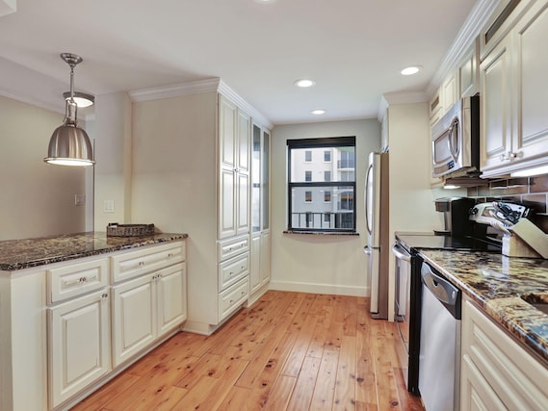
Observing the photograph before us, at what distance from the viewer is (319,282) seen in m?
3.99

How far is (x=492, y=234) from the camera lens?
206 cm

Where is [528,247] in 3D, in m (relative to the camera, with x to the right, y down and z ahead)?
(1.33, 0.22, 1.52)

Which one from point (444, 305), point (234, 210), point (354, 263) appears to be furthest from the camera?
point (354, 263)

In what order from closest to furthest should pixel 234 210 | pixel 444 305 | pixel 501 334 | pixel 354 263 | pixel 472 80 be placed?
pixel 501 334 → pixel 444 305 → pixel 472 80 → pixel 234 210 → pixel 354 263

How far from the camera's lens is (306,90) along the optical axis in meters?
2.88

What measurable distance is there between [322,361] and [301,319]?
0.84 metres

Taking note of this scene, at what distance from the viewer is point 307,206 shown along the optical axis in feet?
13.7

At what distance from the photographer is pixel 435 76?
2.47m

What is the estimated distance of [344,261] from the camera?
390 cm

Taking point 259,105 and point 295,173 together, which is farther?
point 295,173

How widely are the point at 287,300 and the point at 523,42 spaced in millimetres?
3215

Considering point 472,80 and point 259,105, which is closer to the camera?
point 472,80

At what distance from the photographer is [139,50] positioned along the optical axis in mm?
2121

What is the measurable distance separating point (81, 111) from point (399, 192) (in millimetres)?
3812

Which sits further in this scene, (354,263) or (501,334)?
(354,263)

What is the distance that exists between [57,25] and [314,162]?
9.95 feet

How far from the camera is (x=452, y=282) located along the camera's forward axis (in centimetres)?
125

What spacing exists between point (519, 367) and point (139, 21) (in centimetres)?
234

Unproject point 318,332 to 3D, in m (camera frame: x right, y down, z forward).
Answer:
(0.42, 1.20, 2.79)

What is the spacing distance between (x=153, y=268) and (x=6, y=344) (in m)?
1.01

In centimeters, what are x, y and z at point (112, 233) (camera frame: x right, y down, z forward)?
(-138, 24, 254)

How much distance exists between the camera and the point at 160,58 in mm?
2239
